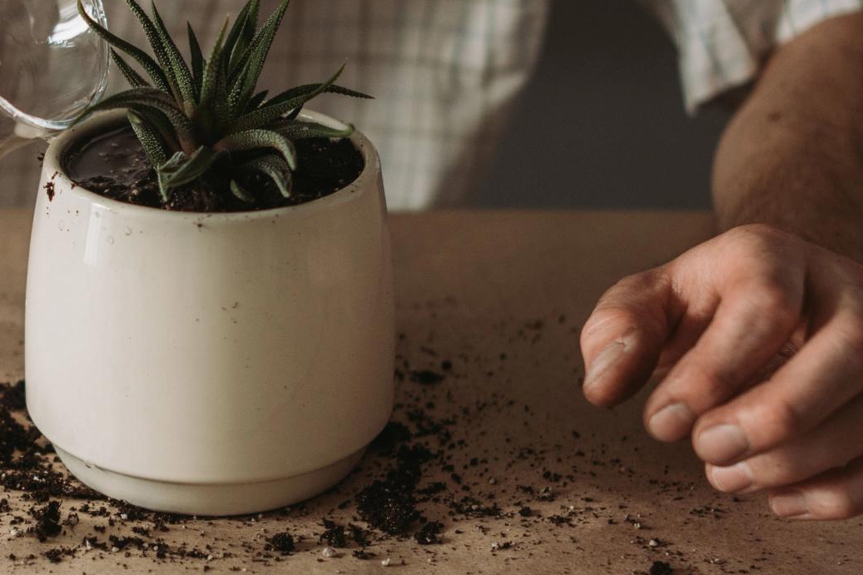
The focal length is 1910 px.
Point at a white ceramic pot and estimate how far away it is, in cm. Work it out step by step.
Pixel: (208, 339)
Endpoints: (26, 326), (390, 355)
Span in the image = √((390 − 26)² + (355 − 326)²) = 365 px
Real span ≈ 9.7 cm
Distance from the camera = focal length × real span / span in the image = 1910 × 9.7 / 365 = 50.8 cm
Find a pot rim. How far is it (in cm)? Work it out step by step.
Pixel: (237, 216)
Endpoints: (52, 168), (374, 181)
Span in the image = √((374 − 52)² + (181 − 168)²) = 322 px
Real span ≈ 8.8 cm
Distance from the camera = focal length × real span / span in the image = 1910 × 8.8 / 322 = 52.2 cm
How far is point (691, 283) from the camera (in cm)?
50.3
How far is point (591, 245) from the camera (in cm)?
69.8
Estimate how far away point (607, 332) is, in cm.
48.9
